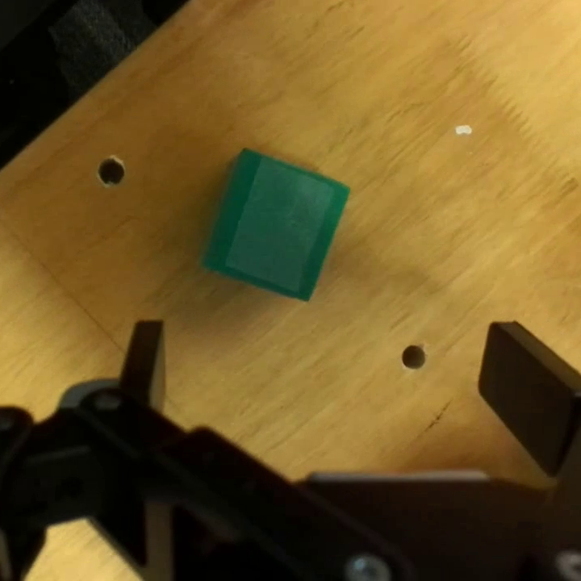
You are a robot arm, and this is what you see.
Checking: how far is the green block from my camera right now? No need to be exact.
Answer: About 191 mm.
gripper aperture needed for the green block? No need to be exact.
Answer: About 40 mm.
